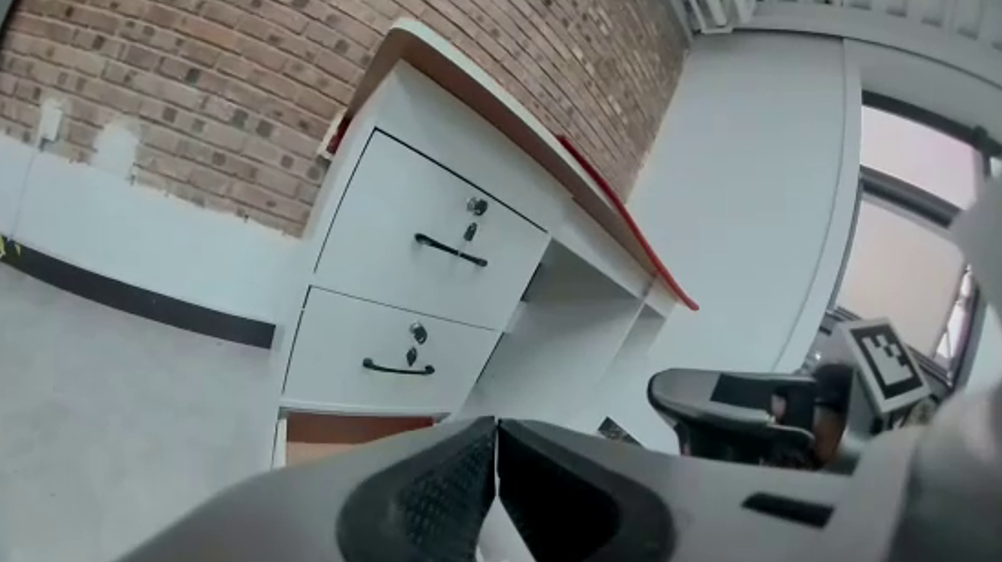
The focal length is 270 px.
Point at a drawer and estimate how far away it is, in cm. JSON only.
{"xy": [398, 196], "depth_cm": 29.4}
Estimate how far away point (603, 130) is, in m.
1.19
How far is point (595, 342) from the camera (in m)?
0.84
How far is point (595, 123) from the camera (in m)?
1.15
